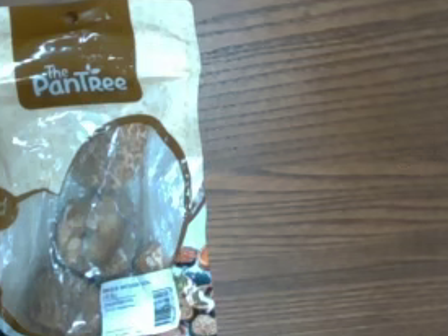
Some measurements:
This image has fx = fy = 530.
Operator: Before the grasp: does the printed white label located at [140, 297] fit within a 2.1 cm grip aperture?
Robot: No.
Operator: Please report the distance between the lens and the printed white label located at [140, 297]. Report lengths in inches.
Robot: Approx. 12.3 in.
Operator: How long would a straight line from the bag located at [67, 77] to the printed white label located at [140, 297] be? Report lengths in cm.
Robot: Approx. 13.4 cm.
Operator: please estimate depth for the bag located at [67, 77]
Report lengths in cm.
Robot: Approx. 29.6 cm.
